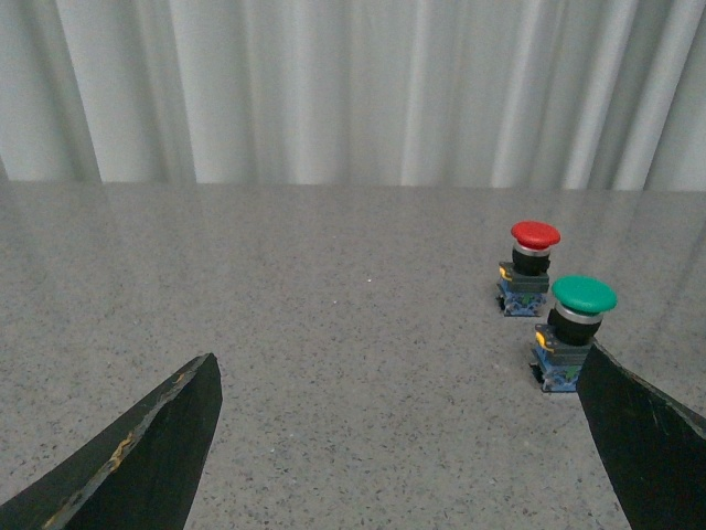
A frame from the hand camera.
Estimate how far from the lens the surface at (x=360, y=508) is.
about 0.228 metres
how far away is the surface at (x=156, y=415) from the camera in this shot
about 0.075 metres
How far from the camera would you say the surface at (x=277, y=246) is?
about 0.494 metres
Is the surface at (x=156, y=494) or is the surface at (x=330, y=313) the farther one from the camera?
the surface at (x=330, y=313)
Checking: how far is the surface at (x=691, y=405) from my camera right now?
about 0.294 metres
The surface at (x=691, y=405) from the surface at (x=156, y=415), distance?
about 0.347 metres
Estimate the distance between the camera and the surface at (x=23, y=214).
about 0.575 metres
